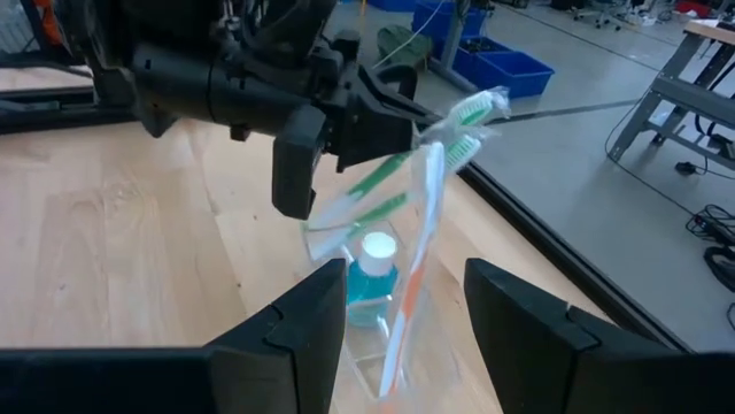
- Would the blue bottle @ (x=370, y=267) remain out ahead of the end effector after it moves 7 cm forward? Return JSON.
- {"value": true}
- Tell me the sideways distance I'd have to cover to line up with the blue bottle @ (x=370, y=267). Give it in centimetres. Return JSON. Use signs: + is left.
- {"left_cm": 1.0}
